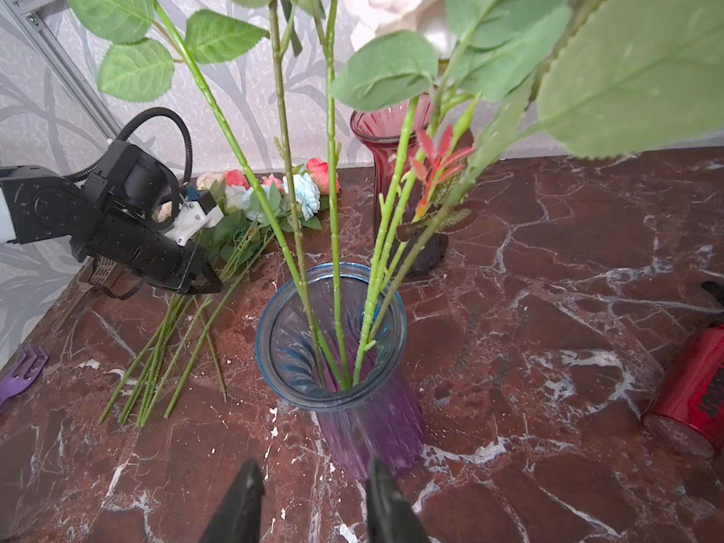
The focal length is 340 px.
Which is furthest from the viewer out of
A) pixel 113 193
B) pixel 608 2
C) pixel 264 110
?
pixel 264 110

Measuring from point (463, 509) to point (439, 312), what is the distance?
0.679 feet

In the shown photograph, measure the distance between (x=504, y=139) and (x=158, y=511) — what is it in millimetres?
487

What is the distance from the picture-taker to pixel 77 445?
0.43 m

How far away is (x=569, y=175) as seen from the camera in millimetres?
573

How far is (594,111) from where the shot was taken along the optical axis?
0.380ft

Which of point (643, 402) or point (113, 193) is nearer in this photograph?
point (113, 193)

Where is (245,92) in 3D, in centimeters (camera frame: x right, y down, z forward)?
(-24.0, -33.7, 66.6)

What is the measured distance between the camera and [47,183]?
28.3 cm

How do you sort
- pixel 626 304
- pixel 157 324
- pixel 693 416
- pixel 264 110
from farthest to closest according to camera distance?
1. pixel 264 110
2. pixel 157 324
3. pixel 626 304
4. pixel 693 416

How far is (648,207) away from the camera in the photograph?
0.51 metres

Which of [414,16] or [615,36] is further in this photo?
[414,16]

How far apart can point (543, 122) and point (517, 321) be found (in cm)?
35.8

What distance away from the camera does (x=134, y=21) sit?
18.0cm

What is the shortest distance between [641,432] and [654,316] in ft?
0.42

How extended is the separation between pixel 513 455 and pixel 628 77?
34.3 centimetres

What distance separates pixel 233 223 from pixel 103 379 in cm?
32.4

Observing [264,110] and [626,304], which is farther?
[264,110]

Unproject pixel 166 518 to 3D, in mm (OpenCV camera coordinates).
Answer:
(-229, 271, 360)

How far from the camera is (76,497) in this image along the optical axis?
1.270 ft

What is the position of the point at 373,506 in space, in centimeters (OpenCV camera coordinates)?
(0.2, 5.1, 7.9)

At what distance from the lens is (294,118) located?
68.7 cm

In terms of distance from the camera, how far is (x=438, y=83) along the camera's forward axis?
0.499ft
